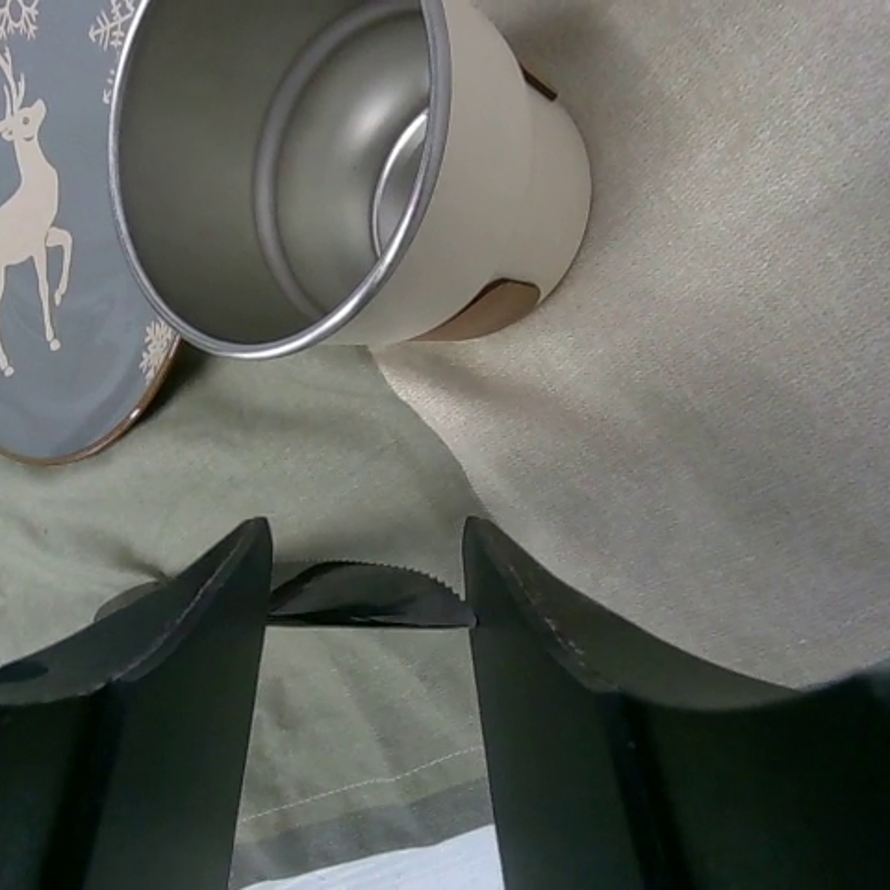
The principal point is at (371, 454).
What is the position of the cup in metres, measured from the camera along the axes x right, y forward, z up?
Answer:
(-0.008, 0.192, 0.075)
